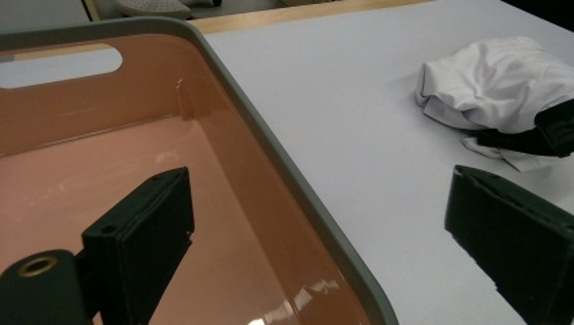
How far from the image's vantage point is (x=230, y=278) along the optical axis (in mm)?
182

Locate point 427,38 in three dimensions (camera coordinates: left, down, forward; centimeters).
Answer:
(-21.0, -18.6, 43.8)

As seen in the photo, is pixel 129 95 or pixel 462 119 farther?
pixel 462 119

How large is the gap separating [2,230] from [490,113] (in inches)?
14.86

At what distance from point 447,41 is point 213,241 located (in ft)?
1.45

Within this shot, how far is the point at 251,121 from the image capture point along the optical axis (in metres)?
0.15

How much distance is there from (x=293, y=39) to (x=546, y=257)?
39.0 centimetres

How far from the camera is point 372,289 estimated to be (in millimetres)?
97

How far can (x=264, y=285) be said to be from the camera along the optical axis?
0.591 ft

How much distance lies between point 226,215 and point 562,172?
12.04 inches

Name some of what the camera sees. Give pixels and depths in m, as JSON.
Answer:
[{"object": "table", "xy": [359, 171], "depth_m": 0.252}]

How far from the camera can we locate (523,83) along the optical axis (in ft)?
0.79

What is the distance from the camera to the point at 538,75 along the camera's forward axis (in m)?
0.24

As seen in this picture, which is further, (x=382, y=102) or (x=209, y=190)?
(x=382, y=102)

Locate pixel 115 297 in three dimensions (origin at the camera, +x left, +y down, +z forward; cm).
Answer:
(3.6, 2.8, 6.0)

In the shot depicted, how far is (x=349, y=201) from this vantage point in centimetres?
23.1

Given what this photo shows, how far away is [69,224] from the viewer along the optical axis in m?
0.20

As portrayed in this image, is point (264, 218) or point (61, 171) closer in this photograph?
point (264, 218)
